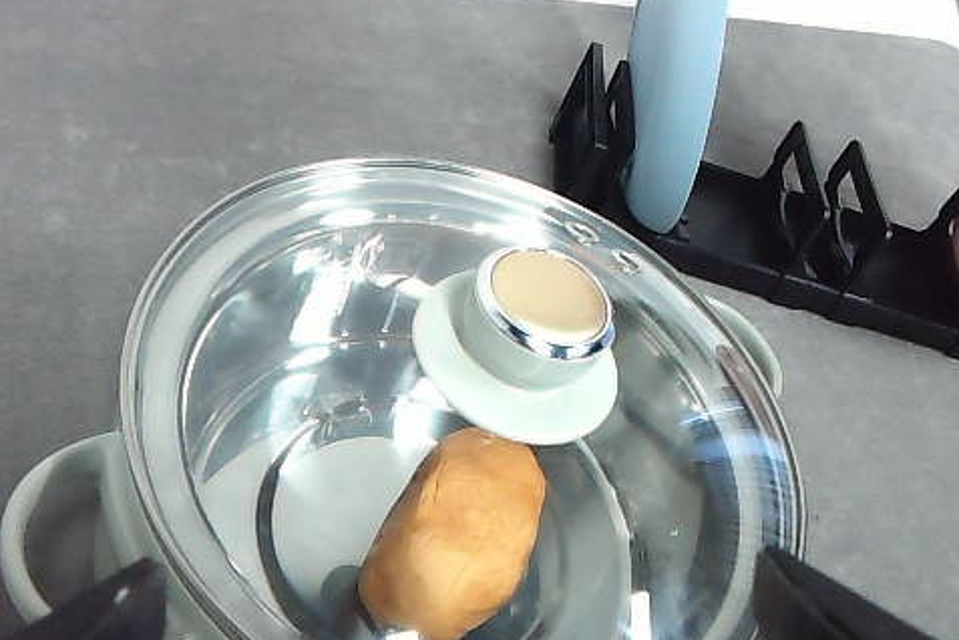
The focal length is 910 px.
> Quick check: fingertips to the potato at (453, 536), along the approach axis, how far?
178 millimetres
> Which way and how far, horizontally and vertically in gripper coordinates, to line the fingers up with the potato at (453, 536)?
left by 5 millimetres; down by 102 millimetres
